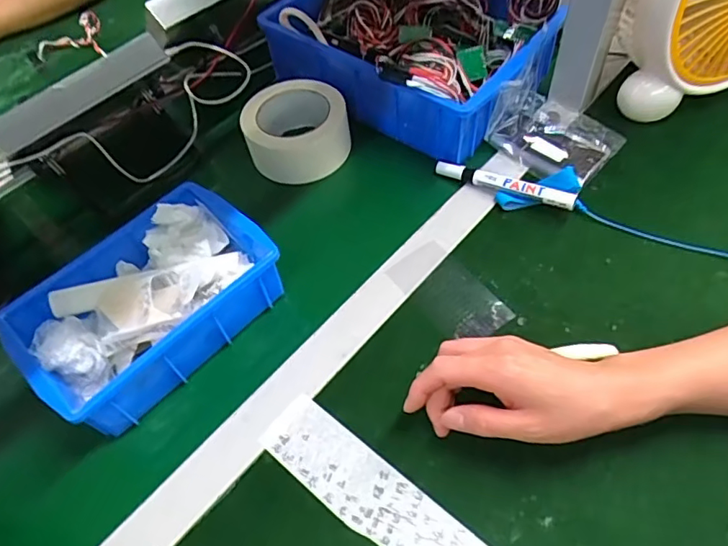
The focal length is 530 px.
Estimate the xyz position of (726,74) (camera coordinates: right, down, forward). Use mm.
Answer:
(381, -208, 549)

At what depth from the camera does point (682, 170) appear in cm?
52.8

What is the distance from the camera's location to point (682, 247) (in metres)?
0.475

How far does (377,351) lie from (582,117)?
1.111ft

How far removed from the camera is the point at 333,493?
386 mm

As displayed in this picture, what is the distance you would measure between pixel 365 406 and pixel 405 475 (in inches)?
2.39

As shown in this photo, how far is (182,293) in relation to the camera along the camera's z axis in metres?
0.412

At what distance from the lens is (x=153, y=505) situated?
39.4 centimetres

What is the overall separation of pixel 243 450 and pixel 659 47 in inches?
21.02

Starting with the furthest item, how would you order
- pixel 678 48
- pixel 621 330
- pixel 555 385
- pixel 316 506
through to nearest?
pixel 678 48 > pixel 621 330 > pixel 316 506 > pixel 555 385

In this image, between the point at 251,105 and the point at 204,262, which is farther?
the point at 251,105

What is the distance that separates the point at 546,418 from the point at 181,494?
27.0 cm

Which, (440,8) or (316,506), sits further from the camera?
(440,8)

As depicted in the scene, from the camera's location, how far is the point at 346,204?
0.621 m

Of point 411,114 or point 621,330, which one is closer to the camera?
point 621,330

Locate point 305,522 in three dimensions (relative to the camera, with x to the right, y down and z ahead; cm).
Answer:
(-4.1, 17.6, 37.6)

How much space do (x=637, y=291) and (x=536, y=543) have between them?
0.232 m

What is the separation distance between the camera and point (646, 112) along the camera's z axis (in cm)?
56.0

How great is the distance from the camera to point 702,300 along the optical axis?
0.448 m

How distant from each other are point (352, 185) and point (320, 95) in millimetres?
102

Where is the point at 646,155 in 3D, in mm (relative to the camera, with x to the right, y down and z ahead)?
(291, -120, 540)

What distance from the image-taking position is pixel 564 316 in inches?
17.62

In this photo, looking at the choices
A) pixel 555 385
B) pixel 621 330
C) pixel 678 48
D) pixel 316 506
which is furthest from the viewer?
pixel 678 48
